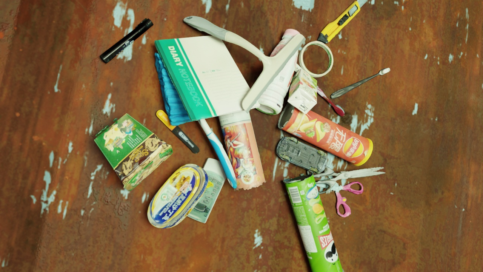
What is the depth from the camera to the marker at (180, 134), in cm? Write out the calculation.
Edges: (157, 110), (198, 152)
Actual span across the line of sight ~ 12.6 cm
Span in the image = sqrt((198 - 157)**2 + (152 - 110)**2) = 59 px
Focal length ~ 350 px
Distance from the camera = focal length * actual span / span in the image = 350 * 12.6 / 59 = 74.7 cm
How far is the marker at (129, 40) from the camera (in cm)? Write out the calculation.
Edges: (102, 60), (151, 20)
Actual span across the line of sight ~ 13.2 cm
Span in the image = sqrt((151 - 102)**2 + (60 - 20)**2) = 63 px
Distance from the camera = focal length * actual span / span in the image = 350 * 13.2 / 63 = 73.3 cm
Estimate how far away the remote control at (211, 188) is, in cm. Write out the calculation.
Edges: (217, 160), (198, 221)
Actual span across the line of sight ~ 13.9 cm
Span in the image = sqrt((217 - 198)**2 + (221 - 160)**2) = 64 px
Distance from the camera = focal length * actual span / span in the image = 350 * 13.9 / 64 = 76.0 cm
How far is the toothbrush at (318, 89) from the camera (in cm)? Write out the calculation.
Edges: (295, 66), (344, 115)
Actual span across the line of sight ~ 16.7 cm
Span in the image = sqrt((344 - 295)**2 + (115 - 66)**2) = 69 px
Distance from the camera = focal length * actual span / span in the image = 350 * 16.7 / 69 = 84.7 cm
